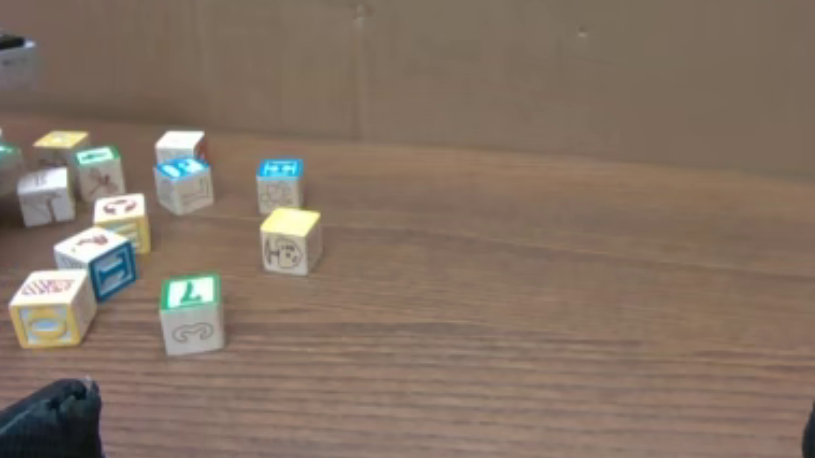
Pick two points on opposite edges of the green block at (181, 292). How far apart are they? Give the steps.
True span ≈ 2.9 cm
Opposite edges: (162, 295), (218, 288)
Span in the image = √((218 − 162)² + (295 − 288)²) = 56 px
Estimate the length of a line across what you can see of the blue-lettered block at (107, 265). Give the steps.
True span ≈ 4.0 cm
Opposite edges: (76, 237), (127, 283)
Span in the image = √((127 − 76)² + (283 − 237)²) = 69 px
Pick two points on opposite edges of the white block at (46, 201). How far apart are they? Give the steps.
True span ≈ 3.8 cm
Opposite edges: (40, 170), (50, 223)
Span in the image = √((50 − 40)² + (223 − 170)²) = 54 px
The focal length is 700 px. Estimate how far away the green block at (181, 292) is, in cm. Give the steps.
Distance = focal length × true span / span in the image = 700 × 2.9 / 56 = 36.2 cm
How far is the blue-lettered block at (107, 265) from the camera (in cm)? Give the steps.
Distance = focal length × true span / span in the image = 700 × 4.0 / 69 = 40.6 cm
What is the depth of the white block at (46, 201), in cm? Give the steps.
Distance = focal length × true span / span in the image = 700 × 3.8 / 54 = 49.3 cm
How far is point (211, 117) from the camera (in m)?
0.661
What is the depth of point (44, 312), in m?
0.367
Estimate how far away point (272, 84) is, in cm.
63.9
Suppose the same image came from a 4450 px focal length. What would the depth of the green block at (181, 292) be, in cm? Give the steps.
Distance = focal length × true span / span in the image = 4450 × 2.9 / 56 = 230.4 cm
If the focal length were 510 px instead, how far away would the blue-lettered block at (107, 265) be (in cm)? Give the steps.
Distance = focal length × true span / span in the image = 510 × 4.0 / 69 = 29.6 cm
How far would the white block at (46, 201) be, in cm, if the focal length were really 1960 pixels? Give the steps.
Distance = focal length × true span / span in the image = 1960 × 3.8 / 54 = 137.9 cm
